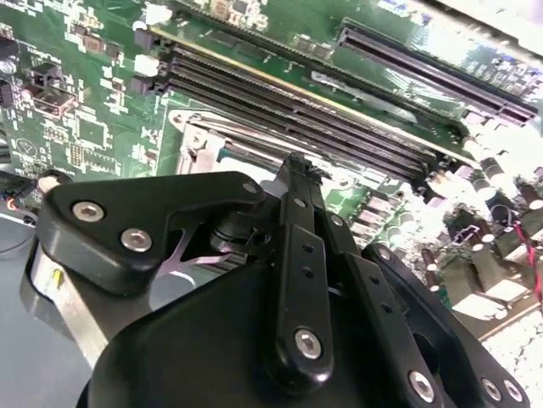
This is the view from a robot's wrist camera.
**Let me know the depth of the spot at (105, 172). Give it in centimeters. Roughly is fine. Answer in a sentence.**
Measured from the camera, the spot at (105, 172) is 20 centimeters away.

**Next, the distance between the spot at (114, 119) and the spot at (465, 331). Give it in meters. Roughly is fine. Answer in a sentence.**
Measured in 3D, the distance from the spot at (114, 119) to the spot at (465, 331) is 0.18 meters.

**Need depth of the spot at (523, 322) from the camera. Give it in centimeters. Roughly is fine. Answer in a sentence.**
The spot at (523, 322) sits 18 centimeters from the camera.

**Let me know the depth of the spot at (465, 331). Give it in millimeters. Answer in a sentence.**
The depth of the spot at (465, 331) is 93 millimeters.

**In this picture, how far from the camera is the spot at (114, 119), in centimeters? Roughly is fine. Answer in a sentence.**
The z-distance from the camera to the spot at (114, 119) is 18 centimeters.

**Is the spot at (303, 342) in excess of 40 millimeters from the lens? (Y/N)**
Y.

